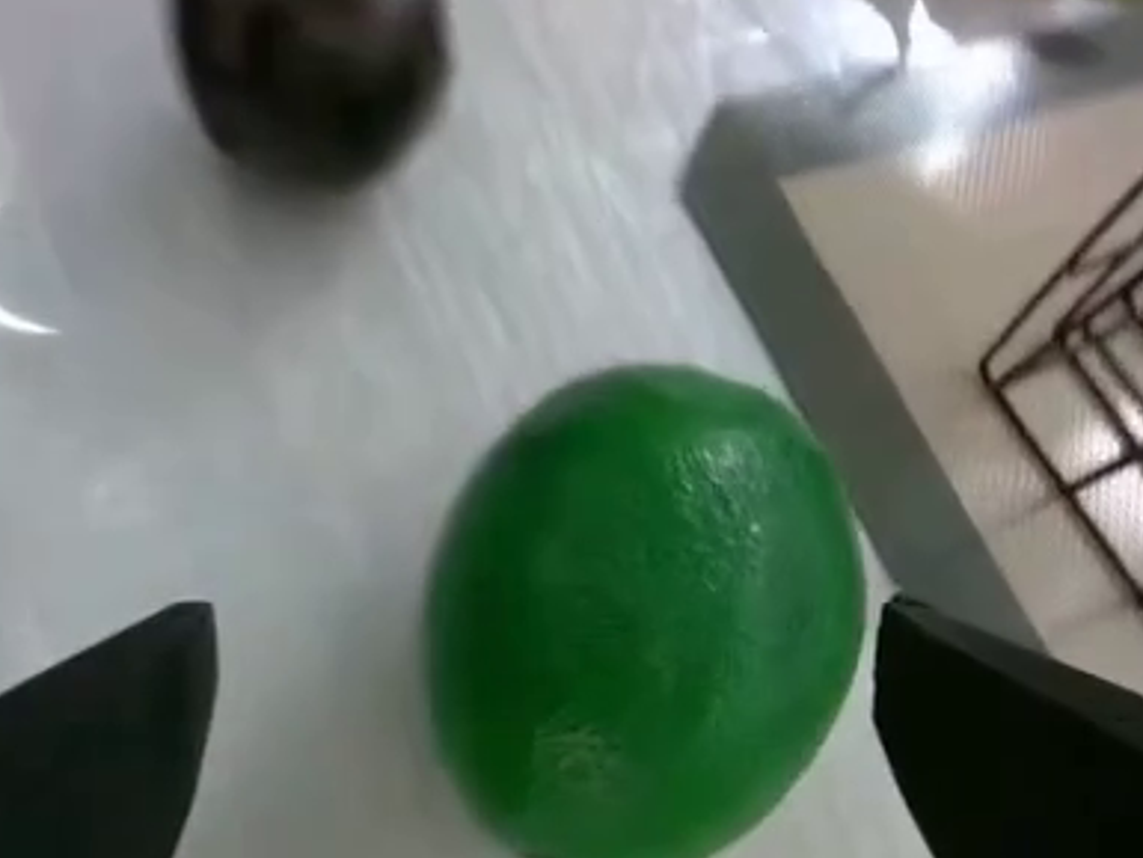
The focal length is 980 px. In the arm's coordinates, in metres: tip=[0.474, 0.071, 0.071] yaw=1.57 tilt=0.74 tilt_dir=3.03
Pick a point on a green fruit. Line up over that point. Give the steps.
Green fruit: pixel (645, 621)
Going straight down, the gripper lands at: (542, 688)
Offset right in the picture ≈ 0.013 m
Offset up in the picture ≈ 0.008 m
Picture right, in the arm's axes = (cos(yaw), sin(yaw)) = (cos(1.57), sin(1.57)) = (0.001, 1.000)
Picture up, in the arm's axes = (-sin(yaw), cos(yaw)) = (-1.000, 0.001)
Move = offset right * picture right + offset up * picture up = 0.013 * (0.001, 1.000) + 0.008 * (-1.000, 0.001) = (-0.008, 0.013) m
Goal = tip + move = (0.474, 0.071) + (-0.008, 0.013) = (0.466, 0.084) m
Distance to move = sqrt((-0.008)^2 + 0.013^2) = 0.015 m
Lined up before moving (within 0.02 m)? 0.015 < 0.02, so yes
